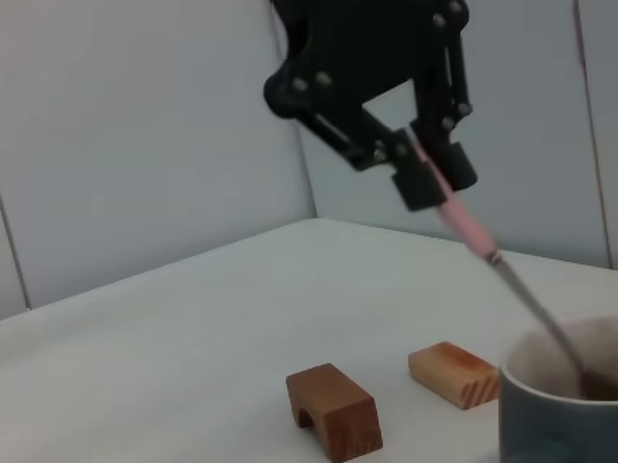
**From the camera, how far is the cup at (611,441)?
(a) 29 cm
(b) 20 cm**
a

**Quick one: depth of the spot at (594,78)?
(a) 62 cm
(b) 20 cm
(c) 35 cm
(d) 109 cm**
a

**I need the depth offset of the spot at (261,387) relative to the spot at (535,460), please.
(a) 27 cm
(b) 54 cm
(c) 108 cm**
a

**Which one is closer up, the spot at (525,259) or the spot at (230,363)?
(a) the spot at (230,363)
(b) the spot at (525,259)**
a

